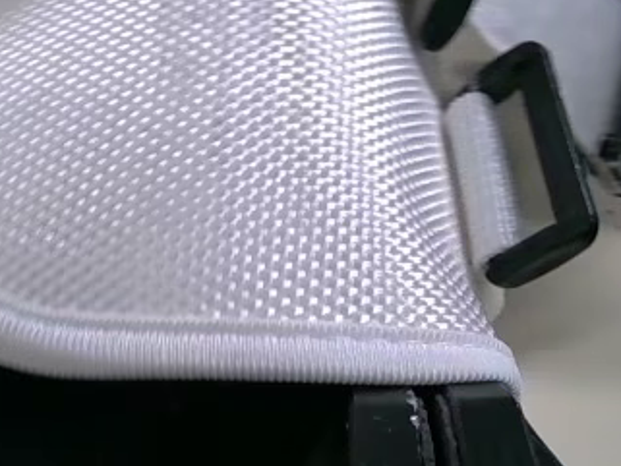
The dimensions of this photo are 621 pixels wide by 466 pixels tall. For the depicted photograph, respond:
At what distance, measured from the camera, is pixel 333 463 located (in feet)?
0.228

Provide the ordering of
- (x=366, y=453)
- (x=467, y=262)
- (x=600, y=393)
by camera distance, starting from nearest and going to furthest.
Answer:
(x=366, y=453), (x=467, y=262), (x=600, y=393)

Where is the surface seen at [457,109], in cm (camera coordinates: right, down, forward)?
(2.0, -1.6, 10.3)

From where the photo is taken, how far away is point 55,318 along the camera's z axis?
0.251 feet

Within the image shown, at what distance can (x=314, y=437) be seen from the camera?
9.4 centimetres

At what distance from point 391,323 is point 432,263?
0.011 m

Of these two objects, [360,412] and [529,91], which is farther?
[529,91]

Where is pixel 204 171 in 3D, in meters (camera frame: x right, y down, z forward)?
(-0.012, -0.007, 0.086)

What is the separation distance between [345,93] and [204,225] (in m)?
0.025

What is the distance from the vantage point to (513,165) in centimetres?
9.7

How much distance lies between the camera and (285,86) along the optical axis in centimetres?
9.2

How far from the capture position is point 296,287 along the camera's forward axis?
7.7 centimetres

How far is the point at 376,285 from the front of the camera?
0.259 ft

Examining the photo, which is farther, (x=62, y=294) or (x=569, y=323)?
(x=569, y=323)

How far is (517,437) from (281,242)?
1.23 inches

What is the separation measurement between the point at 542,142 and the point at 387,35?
24mm

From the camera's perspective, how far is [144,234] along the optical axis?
0.081 m

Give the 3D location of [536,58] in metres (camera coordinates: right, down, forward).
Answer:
(0.030, -0.023, 0.103)

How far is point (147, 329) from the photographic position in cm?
7.5

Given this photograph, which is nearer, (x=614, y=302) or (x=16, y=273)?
(x=16, y=273)

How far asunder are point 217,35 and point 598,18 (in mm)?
60

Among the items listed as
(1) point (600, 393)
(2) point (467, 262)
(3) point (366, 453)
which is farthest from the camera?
(1) point (600, 393)
